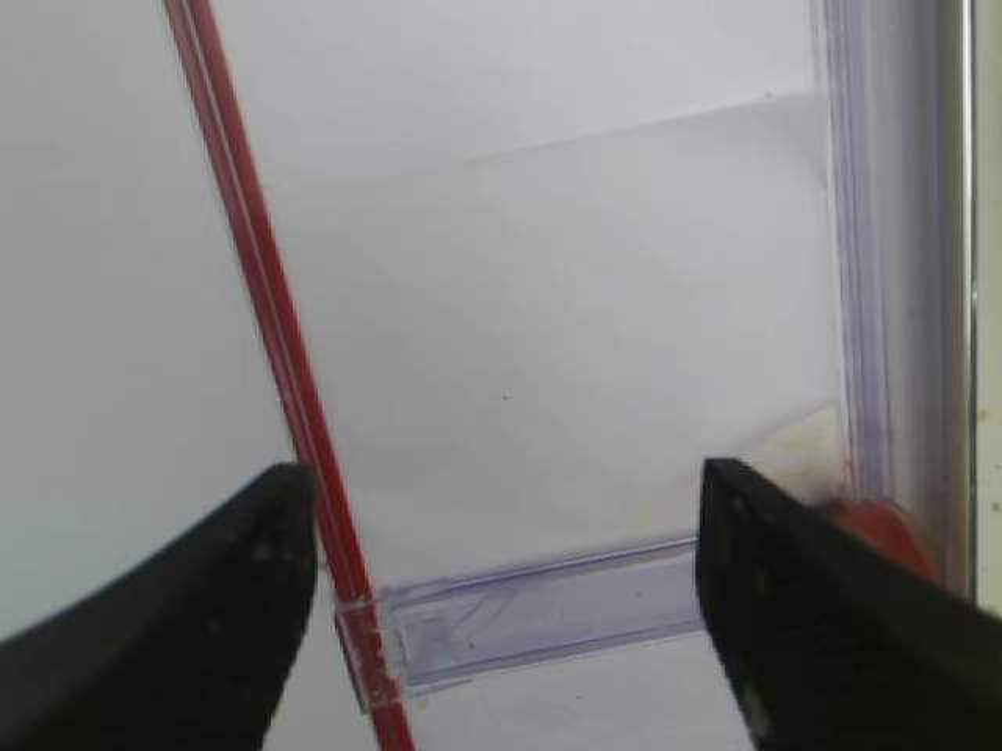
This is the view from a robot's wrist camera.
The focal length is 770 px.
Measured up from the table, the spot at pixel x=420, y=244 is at 0 mm.
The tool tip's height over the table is 104 mm.
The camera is 211 mm above the table.
